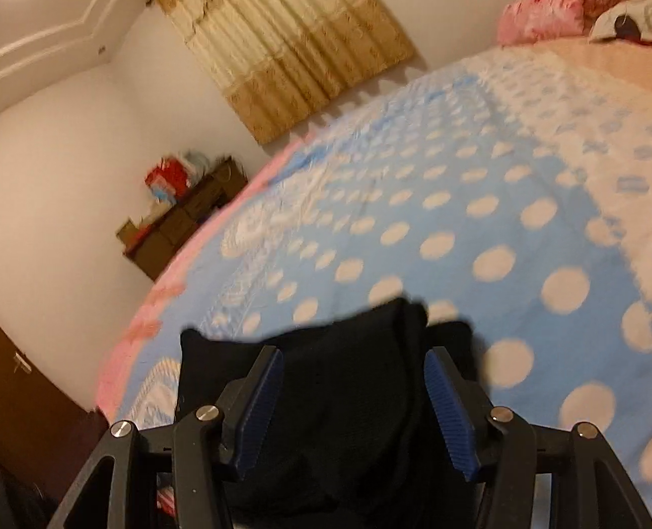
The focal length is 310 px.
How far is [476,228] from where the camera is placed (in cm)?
22.7

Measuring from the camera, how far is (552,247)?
0.164 m

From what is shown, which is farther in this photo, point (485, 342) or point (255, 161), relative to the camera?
point (255, 161)

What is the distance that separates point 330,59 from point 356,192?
6.610 feet

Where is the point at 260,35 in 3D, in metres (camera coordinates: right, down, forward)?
(-0.548, -1.763, 1.869)

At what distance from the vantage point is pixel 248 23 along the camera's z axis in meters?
1.813

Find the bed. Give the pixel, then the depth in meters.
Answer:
(525, 228), 0.191 meters

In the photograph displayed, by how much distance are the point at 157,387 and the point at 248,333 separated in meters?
0.226

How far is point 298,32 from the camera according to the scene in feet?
5.927

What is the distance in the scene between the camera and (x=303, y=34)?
71.13 inches

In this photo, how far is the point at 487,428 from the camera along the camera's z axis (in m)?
0.065

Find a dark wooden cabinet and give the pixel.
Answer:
(177, 228)

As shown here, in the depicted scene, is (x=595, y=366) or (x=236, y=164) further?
(x=236, y=164)

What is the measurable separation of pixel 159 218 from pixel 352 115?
4.934 ft

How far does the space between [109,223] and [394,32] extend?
2.614 metres

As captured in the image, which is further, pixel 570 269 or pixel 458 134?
pixel 458 134

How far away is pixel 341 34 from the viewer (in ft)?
5.774

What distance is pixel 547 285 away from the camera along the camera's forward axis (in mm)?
151

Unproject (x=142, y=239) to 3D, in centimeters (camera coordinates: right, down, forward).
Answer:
(-135.1, -19.2, 198.5)
